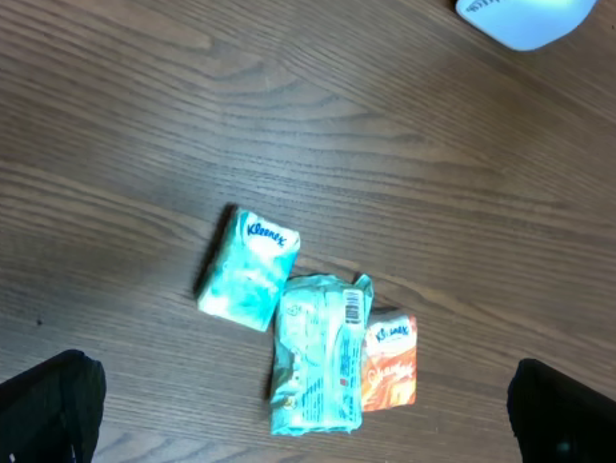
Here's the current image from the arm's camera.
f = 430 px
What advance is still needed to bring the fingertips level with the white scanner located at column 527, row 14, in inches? 11.8 inches
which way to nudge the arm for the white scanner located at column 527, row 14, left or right right
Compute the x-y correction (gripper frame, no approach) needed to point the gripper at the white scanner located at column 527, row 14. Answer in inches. right 6.9 inches / up 2.8 inches
